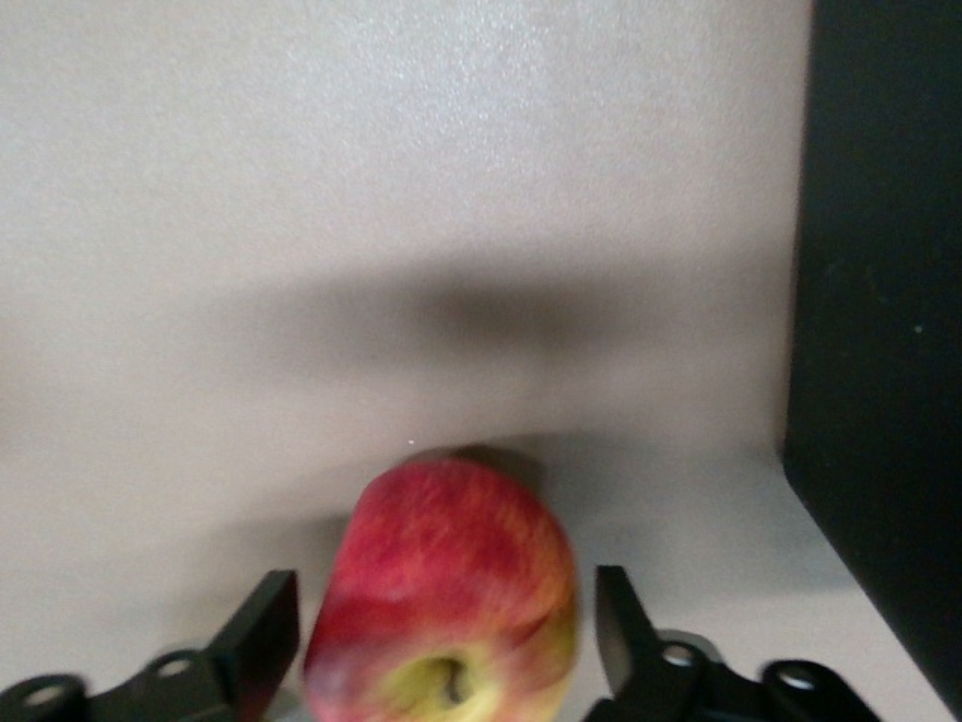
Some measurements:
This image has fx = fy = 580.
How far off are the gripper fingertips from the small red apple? 4.3 cm
